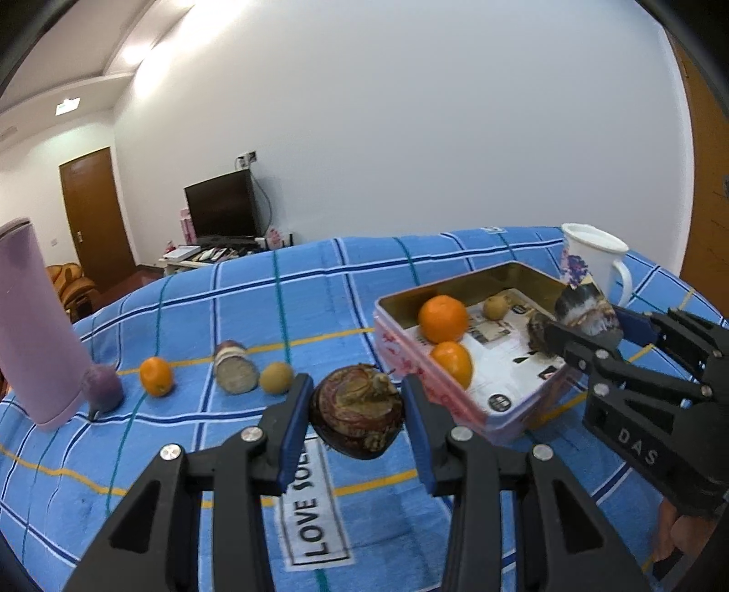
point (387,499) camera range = 0.13 meters
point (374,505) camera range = 0.13 meters
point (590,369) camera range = 0.09 meters
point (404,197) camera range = 1.24 meters
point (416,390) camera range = 0.10 meters
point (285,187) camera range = 1.51 meters
